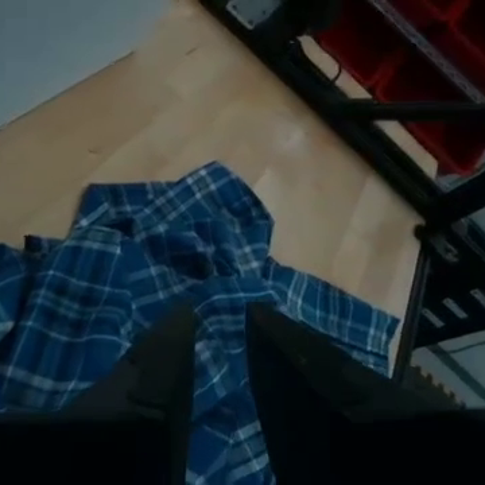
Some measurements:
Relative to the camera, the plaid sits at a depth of 9.7 in.
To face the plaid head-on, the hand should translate 4.3 in to the left and 2.8 in down.
